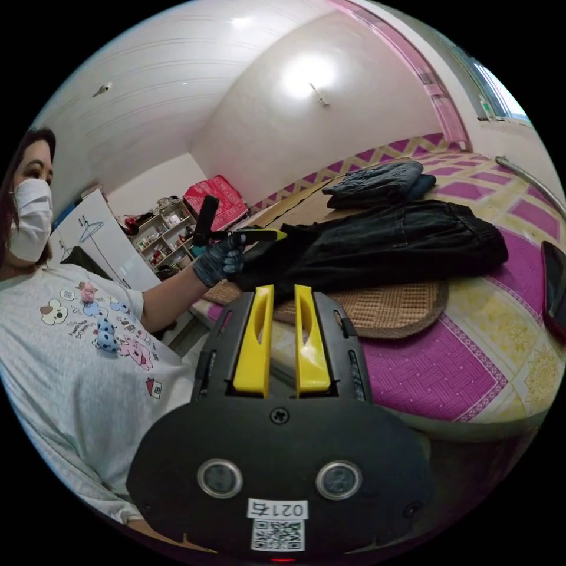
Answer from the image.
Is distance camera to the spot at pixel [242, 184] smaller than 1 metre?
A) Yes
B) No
B)
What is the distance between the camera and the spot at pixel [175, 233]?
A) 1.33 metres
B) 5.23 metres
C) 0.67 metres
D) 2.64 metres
D)
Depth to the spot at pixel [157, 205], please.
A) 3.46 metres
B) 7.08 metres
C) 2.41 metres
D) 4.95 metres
C)
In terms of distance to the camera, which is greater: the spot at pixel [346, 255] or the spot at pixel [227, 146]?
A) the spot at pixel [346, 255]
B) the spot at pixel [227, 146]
B)
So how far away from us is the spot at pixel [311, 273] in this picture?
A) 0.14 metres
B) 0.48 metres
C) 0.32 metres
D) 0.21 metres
C)
